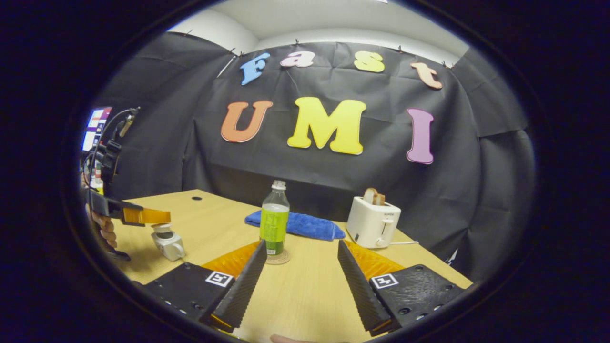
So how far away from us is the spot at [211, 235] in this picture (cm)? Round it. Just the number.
34
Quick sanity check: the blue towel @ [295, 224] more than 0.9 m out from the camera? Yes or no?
No
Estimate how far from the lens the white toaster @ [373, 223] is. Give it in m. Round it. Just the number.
0.39
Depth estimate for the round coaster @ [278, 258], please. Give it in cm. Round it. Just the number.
30
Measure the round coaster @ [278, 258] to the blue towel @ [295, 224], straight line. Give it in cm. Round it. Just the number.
21
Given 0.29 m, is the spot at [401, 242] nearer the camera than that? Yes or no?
No
